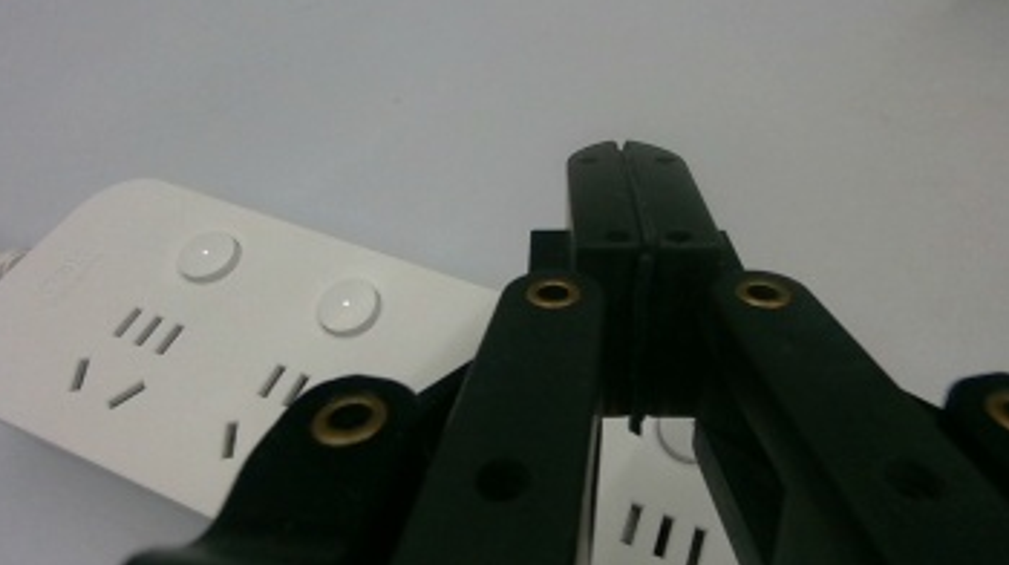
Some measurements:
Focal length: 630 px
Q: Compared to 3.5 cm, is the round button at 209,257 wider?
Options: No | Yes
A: No
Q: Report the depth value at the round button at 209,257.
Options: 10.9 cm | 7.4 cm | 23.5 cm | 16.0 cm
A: 16.0 cm
